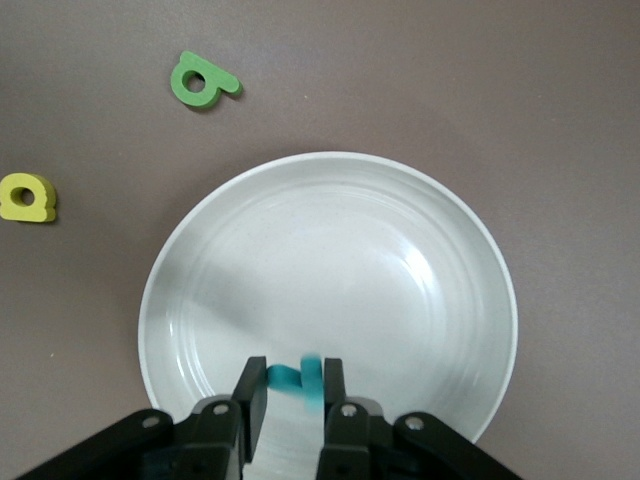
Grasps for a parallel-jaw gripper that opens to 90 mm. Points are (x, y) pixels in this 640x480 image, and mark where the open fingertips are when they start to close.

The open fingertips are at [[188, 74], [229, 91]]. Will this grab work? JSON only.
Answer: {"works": false, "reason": "too_narrow"}

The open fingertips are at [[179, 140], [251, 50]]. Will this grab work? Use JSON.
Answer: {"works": true}

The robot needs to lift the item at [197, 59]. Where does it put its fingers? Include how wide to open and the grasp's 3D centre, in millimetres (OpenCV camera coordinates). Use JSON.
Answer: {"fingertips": [[187, 128], [225, 47]], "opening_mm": 46, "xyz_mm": [-61, -81, 202]}

